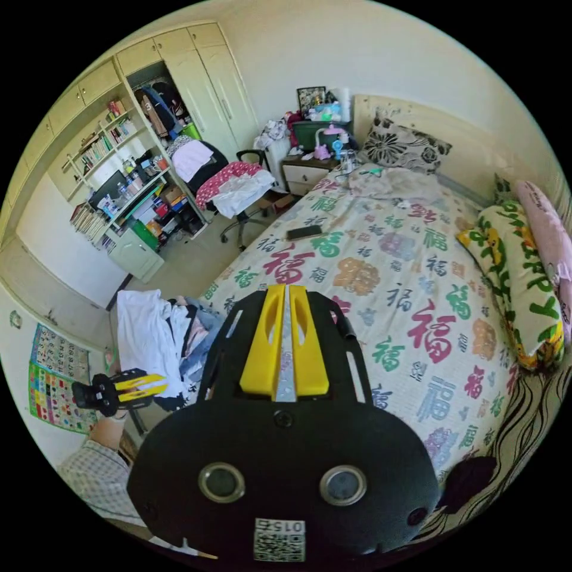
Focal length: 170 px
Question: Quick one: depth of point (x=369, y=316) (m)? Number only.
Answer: 0.519

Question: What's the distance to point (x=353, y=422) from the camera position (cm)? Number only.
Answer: 4.2

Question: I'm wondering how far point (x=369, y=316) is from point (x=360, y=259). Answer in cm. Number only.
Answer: 24.7

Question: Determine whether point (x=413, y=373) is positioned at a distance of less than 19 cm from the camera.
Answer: no

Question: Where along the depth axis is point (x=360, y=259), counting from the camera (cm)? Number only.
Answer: 63.8

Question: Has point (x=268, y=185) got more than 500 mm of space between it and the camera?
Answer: yes

